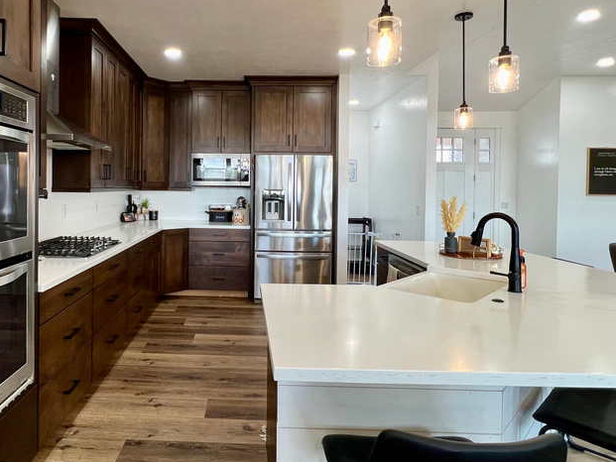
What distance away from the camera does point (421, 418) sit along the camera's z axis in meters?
1.32

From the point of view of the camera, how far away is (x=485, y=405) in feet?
4.40

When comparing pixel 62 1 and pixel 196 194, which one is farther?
pixel 196 194

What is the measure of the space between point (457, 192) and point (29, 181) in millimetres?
7058

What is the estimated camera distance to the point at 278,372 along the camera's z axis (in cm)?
97

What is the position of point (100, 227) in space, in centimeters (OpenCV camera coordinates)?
(-218, -3, 399)

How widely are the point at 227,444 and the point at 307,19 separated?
9.45ft

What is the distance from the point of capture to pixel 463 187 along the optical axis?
24.8 feet

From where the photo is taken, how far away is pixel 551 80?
21.1 ft

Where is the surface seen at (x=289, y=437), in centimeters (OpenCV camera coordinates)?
(-7, 61, 129)

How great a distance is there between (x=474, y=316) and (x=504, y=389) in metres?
0.26

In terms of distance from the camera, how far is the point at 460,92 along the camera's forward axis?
657 centimetres

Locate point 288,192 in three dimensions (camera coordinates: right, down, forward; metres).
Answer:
(-0.27, -0.45, 4.72)

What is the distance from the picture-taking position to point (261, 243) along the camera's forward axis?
4.76 metres

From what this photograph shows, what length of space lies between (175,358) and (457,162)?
6.05 m

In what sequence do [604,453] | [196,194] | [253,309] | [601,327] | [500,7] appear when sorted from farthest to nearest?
[196,194], [253,309], [500,7], [604,453], [601,327]

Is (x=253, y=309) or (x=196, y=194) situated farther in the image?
(x=196, y=194)

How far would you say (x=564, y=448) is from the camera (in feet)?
3.03

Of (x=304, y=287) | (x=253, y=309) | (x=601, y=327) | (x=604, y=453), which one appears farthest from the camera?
(x=253, y=309)

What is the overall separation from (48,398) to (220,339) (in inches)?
70.0

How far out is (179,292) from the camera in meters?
4.83

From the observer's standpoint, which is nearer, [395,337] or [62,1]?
[395,337]

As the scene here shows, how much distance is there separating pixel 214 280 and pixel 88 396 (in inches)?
97.7
